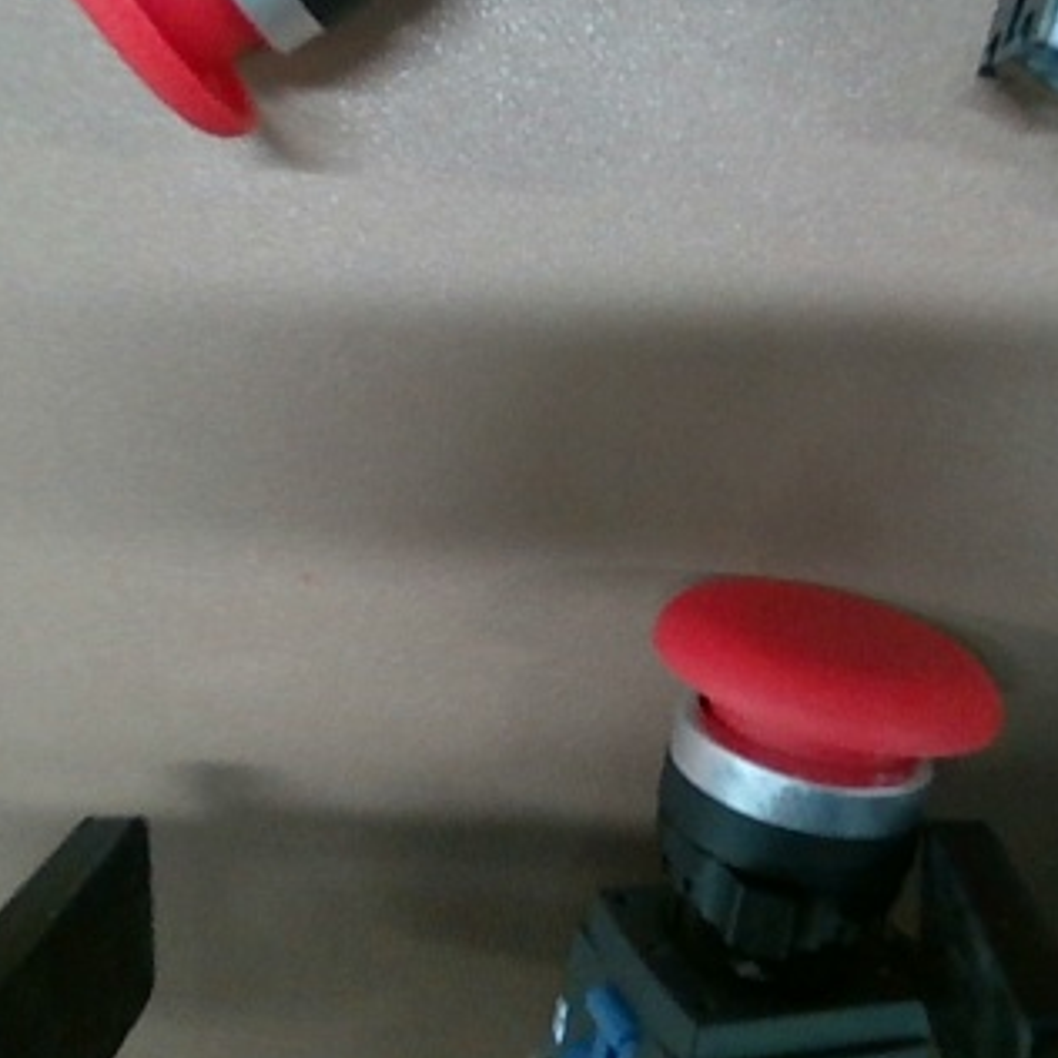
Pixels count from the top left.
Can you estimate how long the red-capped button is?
1.5 in.
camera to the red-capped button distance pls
5.3 in.
